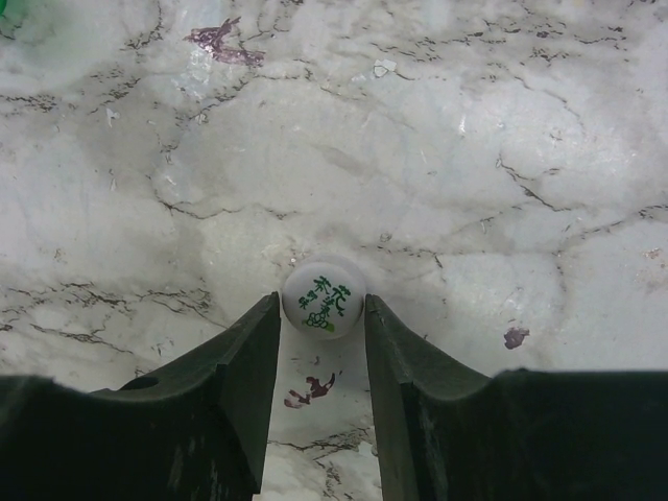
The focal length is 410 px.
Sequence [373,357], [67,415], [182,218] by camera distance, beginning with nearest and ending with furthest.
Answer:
[67,415] → [373,357] → [182,218]

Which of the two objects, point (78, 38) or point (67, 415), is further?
point (78, 38)

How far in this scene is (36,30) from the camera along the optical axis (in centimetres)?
14.9

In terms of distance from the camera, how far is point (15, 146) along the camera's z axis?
0.160 m

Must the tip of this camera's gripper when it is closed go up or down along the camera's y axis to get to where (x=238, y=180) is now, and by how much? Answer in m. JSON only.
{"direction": "up", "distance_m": 0.047}

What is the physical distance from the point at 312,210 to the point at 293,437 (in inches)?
3.84

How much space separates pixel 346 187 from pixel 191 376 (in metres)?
0.088

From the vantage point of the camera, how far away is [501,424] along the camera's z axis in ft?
0.109

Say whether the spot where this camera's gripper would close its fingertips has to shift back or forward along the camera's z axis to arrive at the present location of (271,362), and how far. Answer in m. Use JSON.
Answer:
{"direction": "back", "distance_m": 0.020}

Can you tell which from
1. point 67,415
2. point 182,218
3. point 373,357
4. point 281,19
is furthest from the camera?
point 182,218

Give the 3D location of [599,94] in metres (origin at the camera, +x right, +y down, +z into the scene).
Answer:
(0.084, -0.051, 0.129)

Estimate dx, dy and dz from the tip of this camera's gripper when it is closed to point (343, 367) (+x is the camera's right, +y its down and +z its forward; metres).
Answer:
(0.008, 0.026, 0.014)

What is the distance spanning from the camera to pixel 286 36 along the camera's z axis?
13.8 centimetres

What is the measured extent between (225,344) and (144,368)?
3.98 inches

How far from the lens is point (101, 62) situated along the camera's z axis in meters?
0.148

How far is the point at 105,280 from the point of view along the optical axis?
169 millimetres

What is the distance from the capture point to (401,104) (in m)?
0.138

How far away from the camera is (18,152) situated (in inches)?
6.33

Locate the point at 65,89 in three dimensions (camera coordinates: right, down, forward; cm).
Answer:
(-10.3, -6.2, 15.2)

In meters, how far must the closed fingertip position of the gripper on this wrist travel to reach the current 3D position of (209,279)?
0.048

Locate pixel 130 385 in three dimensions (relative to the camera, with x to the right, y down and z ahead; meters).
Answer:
(-0.037, 0.024, 0.074)

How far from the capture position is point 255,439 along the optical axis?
10.5 cm

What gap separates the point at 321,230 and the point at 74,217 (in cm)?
10.2

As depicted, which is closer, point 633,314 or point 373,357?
point 373,357

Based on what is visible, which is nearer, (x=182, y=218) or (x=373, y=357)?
(x=373, y=357)

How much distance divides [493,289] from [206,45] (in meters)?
0.134

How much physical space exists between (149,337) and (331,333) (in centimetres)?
8.2
